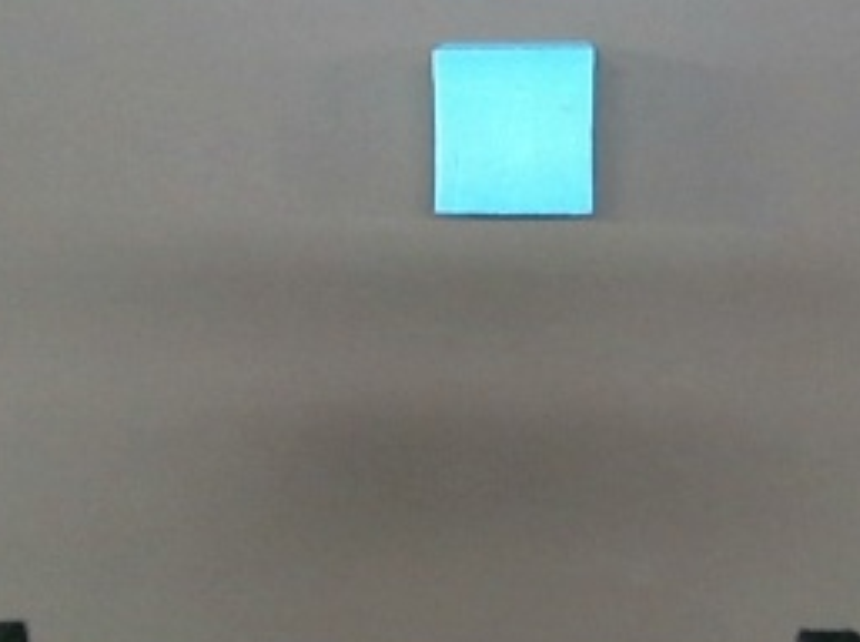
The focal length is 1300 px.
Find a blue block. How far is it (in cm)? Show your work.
Position in the image: (513, 101)
Edges: (513, 45), (513, 215)
Span in the image = 215 − 45 = 170 px
True span ≈ 6.5 cm
Distance from the camera = focal length × true span ÷ span in the image = 1300 × 6.5 ÷ 170 = 49.7 cm
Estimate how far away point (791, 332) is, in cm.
55.2
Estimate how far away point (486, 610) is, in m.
0.571
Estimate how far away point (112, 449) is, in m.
0.562
